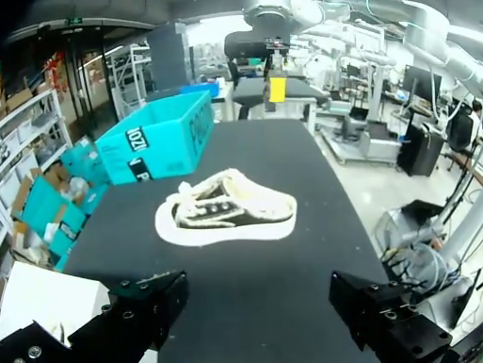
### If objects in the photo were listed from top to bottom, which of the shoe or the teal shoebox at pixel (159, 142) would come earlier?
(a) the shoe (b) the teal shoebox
(b) the teal shoebox

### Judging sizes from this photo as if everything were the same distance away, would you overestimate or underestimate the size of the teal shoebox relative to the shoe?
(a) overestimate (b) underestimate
(b) underestimate

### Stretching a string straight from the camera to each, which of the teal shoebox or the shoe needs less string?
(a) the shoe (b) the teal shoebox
(a) the shoe

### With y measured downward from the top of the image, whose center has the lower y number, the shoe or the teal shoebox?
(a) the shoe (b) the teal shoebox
(b) the teal shoebox

